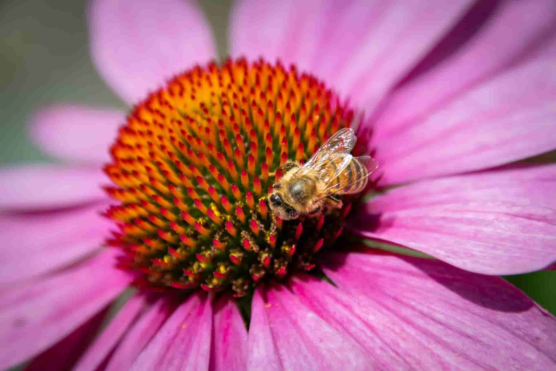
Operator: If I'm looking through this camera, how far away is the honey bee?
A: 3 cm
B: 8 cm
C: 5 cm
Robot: B
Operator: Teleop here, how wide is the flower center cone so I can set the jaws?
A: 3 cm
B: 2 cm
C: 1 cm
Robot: A
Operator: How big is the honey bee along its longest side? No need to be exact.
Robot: 1 cm
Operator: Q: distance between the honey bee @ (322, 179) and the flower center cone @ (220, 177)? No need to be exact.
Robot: 1 cm
